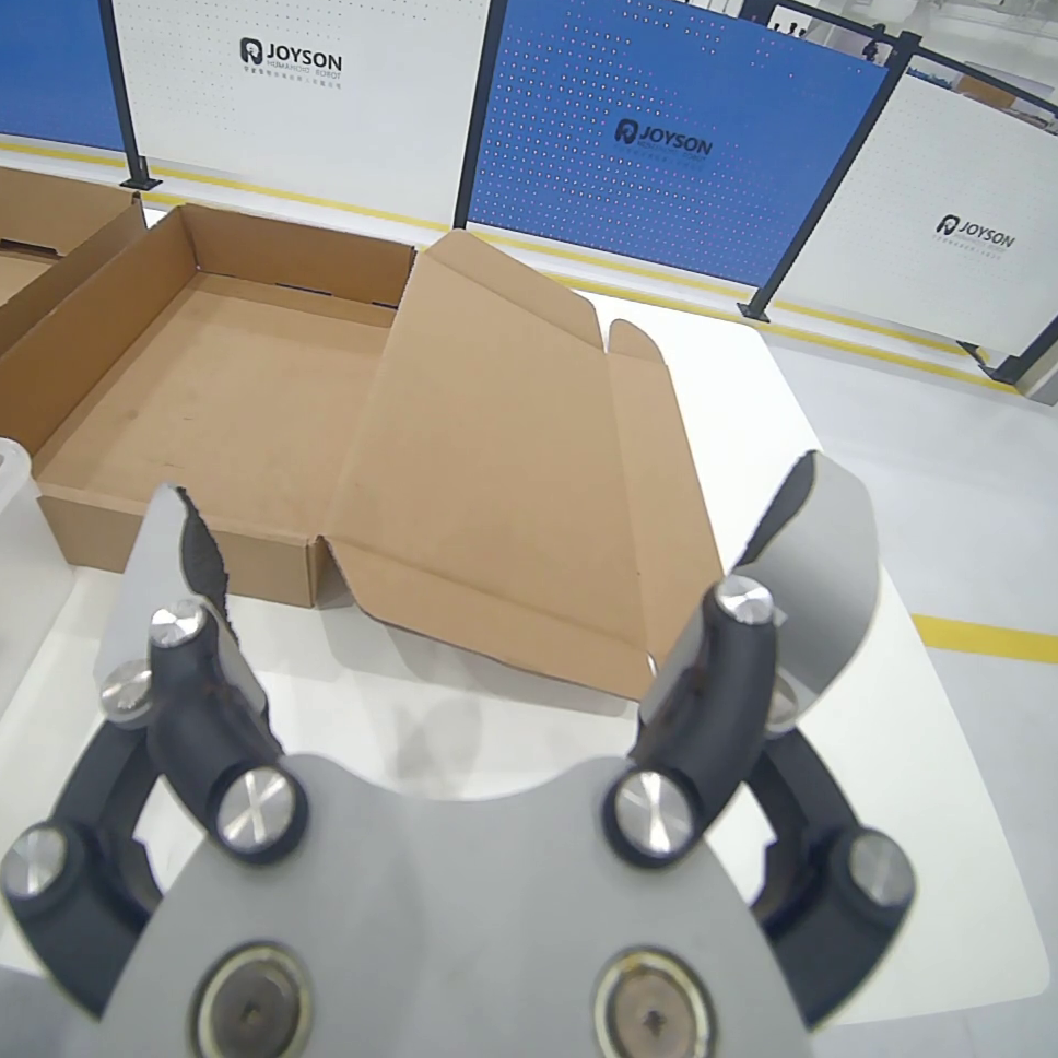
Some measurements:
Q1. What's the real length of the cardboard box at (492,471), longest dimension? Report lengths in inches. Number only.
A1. 18.9

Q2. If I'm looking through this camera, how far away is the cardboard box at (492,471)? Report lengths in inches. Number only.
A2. 13.2

